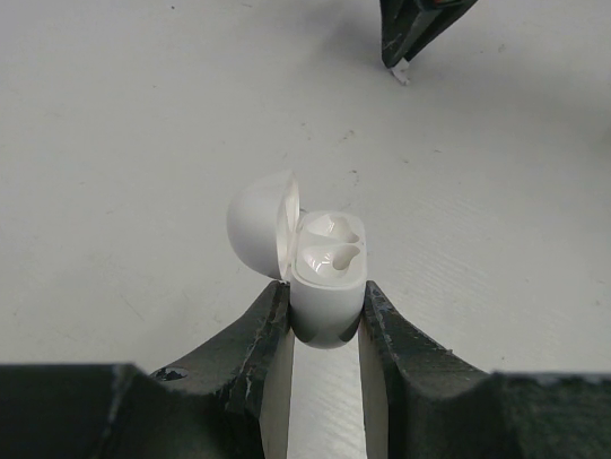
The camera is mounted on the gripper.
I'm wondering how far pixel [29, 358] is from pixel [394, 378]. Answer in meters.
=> 0.247 m
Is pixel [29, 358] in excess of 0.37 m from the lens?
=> no
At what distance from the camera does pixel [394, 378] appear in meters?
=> 0.070 m
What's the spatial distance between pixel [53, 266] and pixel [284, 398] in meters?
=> 0.225 m
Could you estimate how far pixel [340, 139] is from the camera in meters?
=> 0.353 m
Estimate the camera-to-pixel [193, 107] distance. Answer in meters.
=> 0.368 m
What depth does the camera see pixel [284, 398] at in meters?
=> 0.115 m
